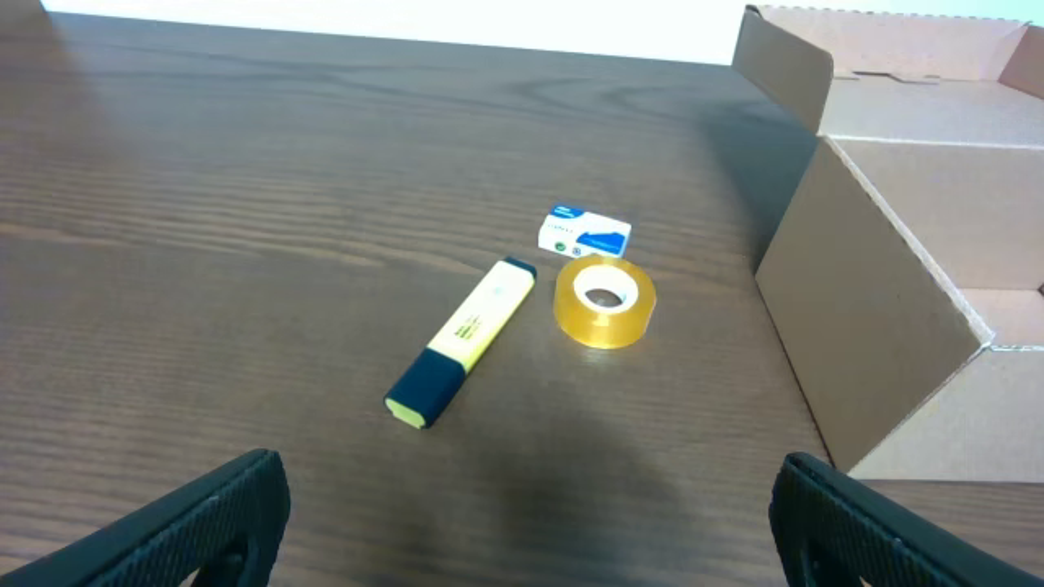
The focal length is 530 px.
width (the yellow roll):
52 mm.
